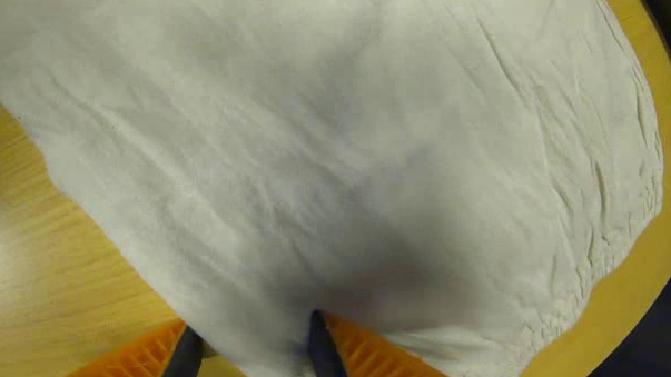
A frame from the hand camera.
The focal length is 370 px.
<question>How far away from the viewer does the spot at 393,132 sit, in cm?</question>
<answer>Maybe 14.5 cm.</answer>
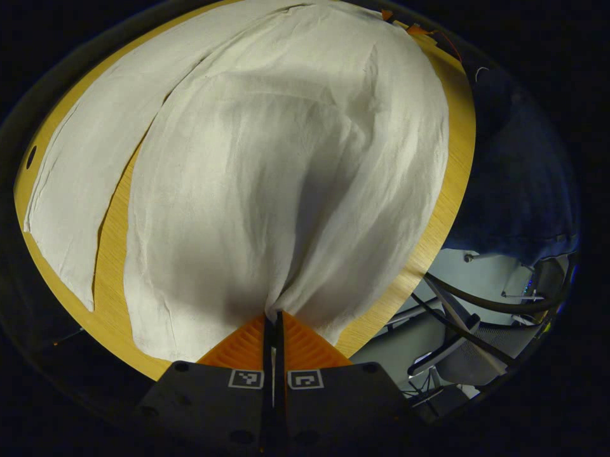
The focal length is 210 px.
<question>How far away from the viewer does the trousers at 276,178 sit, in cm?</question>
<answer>Maybe 12.6 cm.</answer>
